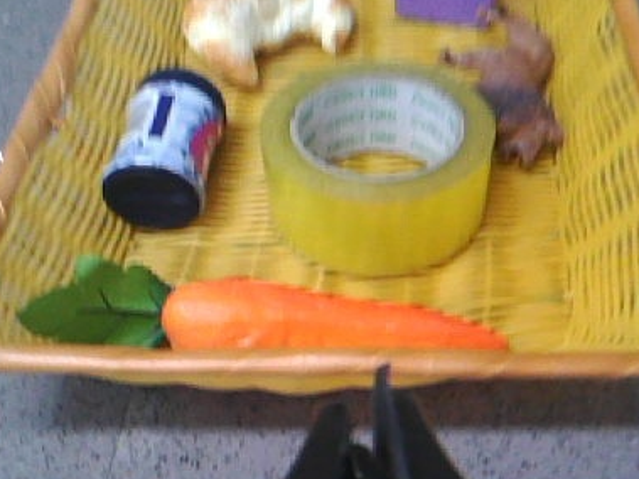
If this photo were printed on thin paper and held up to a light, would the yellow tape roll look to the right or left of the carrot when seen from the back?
left

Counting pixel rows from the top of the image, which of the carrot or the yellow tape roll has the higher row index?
the carrot

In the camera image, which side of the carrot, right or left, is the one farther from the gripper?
left

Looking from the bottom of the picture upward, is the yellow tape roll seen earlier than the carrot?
no

